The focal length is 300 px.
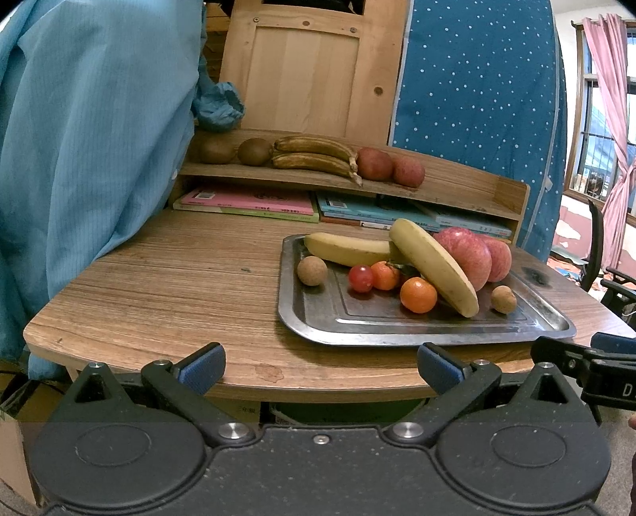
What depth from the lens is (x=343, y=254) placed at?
0.990 feet

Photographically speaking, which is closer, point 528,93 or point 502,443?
point 502,443

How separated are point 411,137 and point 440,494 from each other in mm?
641

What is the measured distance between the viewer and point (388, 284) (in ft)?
0.882

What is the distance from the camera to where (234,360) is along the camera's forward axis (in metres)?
0.166

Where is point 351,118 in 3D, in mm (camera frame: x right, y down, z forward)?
(60, -303, 526)

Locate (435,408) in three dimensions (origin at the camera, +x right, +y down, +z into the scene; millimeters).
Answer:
(30, 35, 67)

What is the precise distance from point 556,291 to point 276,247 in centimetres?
40.6

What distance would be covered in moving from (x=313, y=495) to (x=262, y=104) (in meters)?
0.601

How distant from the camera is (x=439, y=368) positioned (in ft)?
0.359

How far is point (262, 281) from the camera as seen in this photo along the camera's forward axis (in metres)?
0.259

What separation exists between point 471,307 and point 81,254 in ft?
1.248

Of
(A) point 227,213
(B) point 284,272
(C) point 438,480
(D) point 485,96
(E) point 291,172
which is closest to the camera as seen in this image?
(C) point 438,480

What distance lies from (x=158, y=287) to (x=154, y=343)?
74mm

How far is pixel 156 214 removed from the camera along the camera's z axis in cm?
39.0

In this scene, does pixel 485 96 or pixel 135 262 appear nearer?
pixel 135 262

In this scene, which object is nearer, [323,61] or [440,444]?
[440,444]

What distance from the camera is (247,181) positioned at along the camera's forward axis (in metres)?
0.532

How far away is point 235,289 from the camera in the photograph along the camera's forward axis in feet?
0.790

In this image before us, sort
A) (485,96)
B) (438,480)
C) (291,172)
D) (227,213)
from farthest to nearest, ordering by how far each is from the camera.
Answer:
(485,96) → (291,172) → (227,213) → (438,480)

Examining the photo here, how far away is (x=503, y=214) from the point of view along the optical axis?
52.1cm

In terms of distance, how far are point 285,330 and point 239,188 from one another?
38.1cm

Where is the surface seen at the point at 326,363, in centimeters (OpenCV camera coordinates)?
(0.3, 5.5, 17.7)
